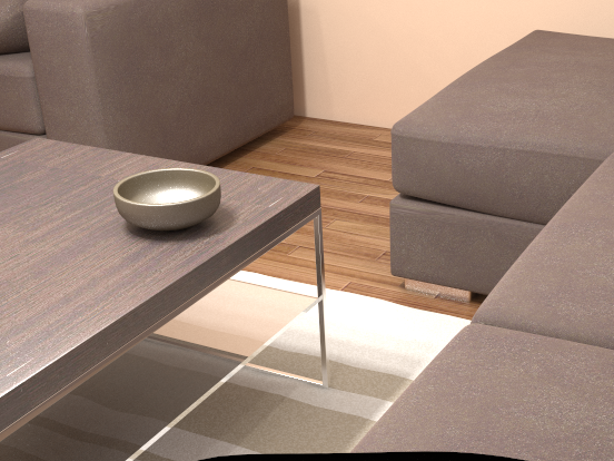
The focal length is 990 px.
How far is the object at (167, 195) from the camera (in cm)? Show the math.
Edges: (115, 204), (221, 195)
Real size ≈ 22.4 cm
Apparent size = √((221 − 115)² + (204 − 195)²) = 106 px
Depth = focal length × real size ÷ apparent size = 990 × 22.4 ÷ 106 = 209.2 cm
